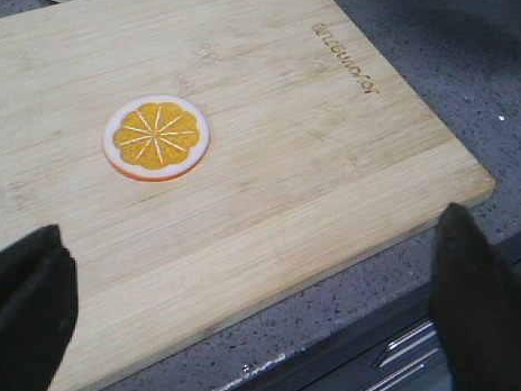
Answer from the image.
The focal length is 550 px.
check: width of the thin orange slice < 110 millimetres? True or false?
True.
